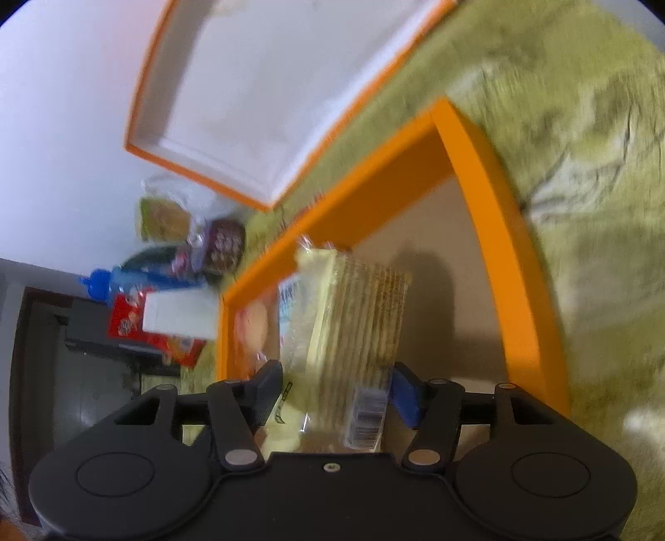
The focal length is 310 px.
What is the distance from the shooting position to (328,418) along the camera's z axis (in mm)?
116

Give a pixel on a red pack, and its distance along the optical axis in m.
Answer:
(128, 323), 0.664 m

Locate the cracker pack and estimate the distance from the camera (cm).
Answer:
(356,316), 13.6 cm

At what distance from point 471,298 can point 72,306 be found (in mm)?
4150

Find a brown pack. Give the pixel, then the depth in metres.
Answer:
(223, 245), 0.539 metres

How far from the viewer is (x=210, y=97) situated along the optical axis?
0.340 metres

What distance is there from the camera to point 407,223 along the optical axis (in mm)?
241

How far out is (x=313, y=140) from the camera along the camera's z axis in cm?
39.2

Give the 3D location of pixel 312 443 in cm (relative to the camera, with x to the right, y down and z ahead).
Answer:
(-0.8, 6.1, 11.5)

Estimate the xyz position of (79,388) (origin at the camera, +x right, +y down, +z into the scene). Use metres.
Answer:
(-3.508, 1.331, 3.079)

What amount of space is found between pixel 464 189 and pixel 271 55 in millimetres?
323

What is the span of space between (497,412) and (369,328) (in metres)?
0.072

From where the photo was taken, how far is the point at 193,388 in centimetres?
75.1

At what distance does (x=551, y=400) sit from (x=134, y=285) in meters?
0.782

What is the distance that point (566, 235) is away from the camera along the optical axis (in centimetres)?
13.9

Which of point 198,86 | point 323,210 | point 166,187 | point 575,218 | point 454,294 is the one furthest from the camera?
point 166,187

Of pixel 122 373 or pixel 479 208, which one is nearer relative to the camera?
pixel 479 208

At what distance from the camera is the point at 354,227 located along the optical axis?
0.267m

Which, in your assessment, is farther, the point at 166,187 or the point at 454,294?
the point at 166,187

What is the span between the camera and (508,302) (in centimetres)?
11.6

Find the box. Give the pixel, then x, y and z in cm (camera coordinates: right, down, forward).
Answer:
(499,249), at (7.4, -1.9, 12.4)

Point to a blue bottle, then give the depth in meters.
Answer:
(124, 279), 0.626 meters
